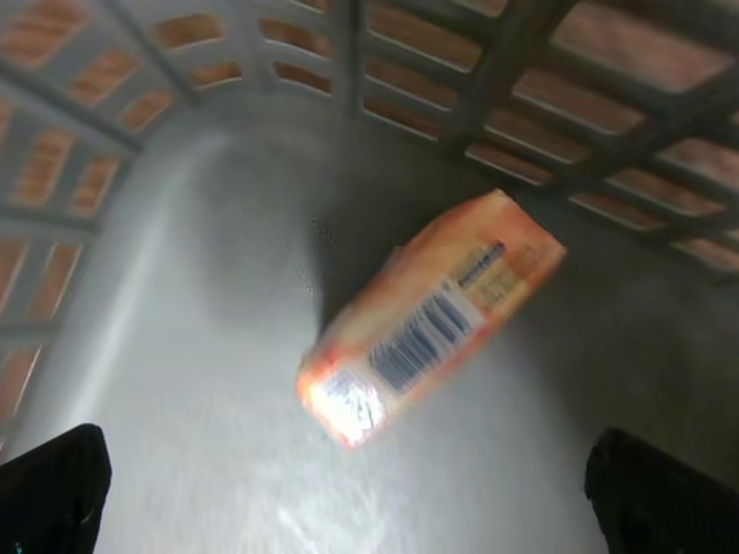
To pick up the orange snack pack located at column 458, row 279, how wide is it across?
0.033 metres

Tell me the actual length of the orange snack pack located at column 458, row 279.
0.075 metres

